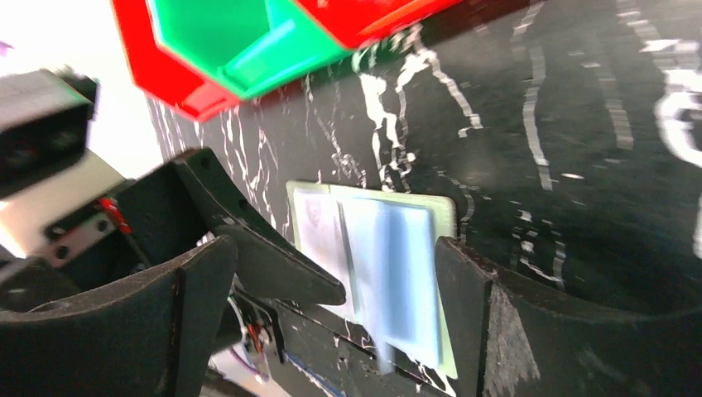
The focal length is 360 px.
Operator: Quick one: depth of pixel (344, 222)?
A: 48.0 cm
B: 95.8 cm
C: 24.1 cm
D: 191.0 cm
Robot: C: 24.1 cm
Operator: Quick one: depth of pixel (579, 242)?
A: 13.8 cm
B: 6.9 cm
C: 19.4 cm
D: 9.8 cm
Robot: A: 13.8 cm
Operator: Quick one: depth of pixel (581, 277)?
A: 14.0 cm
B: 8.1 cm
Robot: A: 14.0 cm
